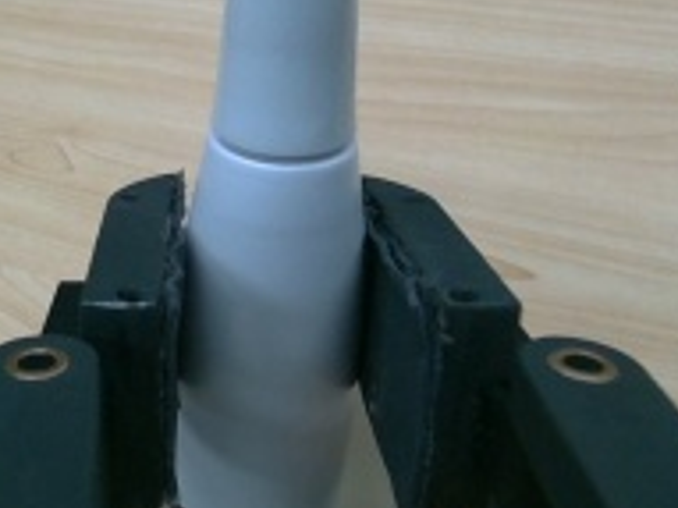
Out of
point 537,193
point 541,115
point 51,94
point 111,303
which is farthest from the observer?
point 51,94

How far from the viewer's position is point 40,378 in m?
0.065

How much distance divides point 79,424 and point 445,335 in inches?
1.36

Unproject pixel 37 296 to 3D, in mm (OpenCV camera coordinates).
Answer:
(-102, 15, 251)

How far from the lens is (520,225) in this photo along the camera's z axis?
0.264 m

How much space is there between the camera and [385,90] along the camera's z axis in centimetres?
30.9

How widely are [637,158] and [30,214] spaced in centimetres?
21.5

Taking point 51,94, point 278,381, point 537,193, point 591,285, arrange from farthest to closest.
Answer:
point 51,94 > point 537,193 > point 591,285 > point 278,381

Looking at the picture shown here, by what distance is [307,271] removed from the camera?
3.43 inches

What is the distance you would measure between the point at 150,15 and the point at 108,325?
1.017 feet

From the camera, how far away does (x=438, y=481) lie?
0.081 metres

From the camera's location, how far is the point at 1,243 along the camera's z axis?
0.875 feet

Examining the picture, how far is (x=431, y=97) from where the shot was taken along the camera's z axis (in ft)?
1.001

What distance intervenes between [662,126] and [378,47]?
11.0 cm

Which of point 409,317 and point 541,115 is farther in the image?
point 541,115

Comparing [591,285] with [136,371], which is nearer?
[136,371]

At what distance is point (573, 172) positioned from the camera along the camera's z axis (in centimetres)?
27.7

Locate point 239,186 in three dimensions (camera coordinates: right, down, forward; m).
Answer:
(-0.011, -0.007, 0.083)

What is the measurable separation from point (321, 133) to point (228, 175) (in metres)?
0.011

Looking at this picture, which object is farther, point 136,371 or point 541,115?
point 541,115

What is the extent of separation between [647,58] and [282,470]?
26.7cm

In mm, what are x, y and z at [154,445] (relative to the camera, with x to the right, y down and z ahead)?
(-19, 19, 77)

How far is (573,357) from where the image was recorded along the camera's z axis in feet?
0.250
